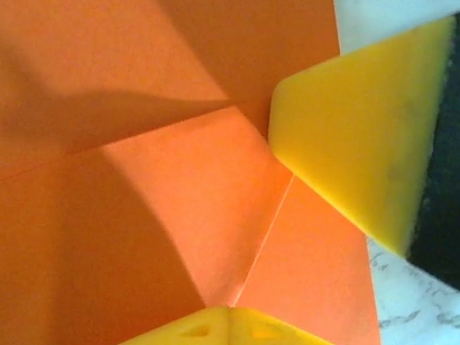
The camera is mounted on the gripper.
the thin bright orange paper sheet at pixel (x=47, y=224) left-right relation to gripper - Left
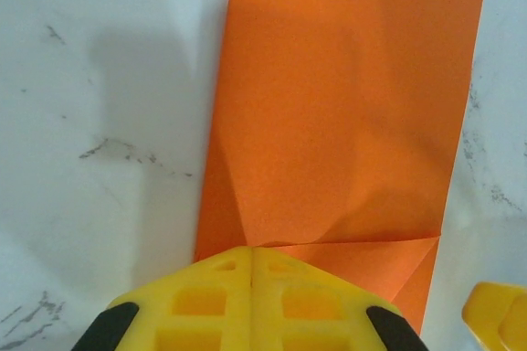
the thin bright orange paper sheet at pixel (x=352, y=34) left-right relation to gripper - Right
